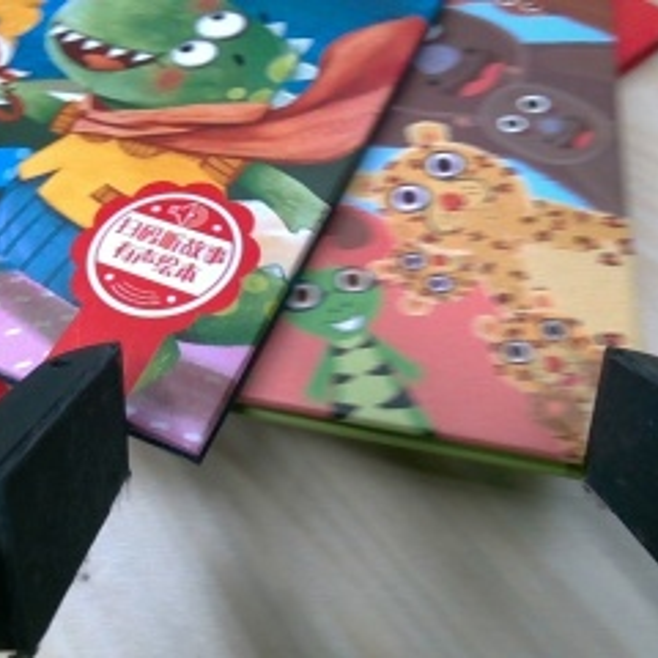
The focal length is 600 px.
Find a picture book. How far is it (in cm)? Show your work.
Location: (459, 311)
Opposite edges: (356, 173), (632, 301)
Size in pixels = sqrt((632 - 356)^2 + (301 - 173)^2) = 304 px
Actual size ≈ 6.3 cm
Depth = focal length * actual size / size in pixels = 600 * 6.3 / 304 = 12.4 cm
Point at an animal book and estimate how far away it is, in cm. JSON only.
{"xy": [34, 176], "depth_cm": 12.5}
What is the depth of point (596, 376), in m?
0.11
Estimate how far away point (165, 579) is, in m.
0.12
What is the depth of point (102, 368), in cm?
8.0
